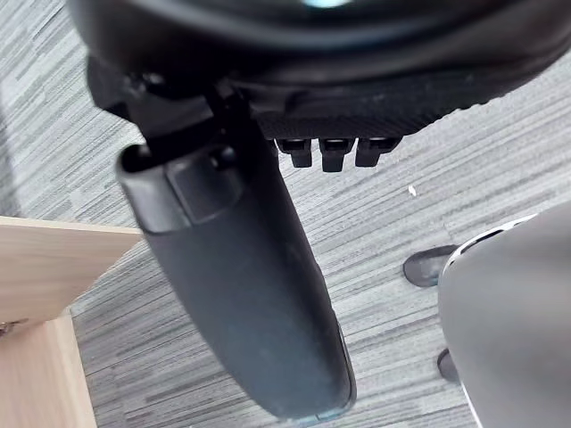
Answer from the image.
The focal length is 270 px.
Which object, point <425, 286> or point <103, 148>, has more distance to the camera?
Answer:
point <103, 148>
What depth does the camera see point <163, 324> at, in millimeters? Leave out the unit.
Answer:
730
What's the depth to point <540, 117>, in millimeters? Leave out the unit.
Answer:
494
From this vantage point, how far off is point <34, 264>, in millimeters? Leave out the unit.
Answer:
542
